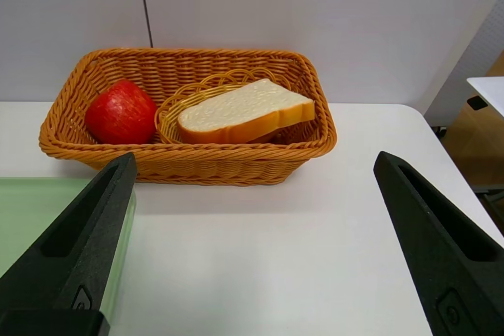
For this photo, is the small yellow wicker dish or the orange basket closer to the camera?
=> orange basket
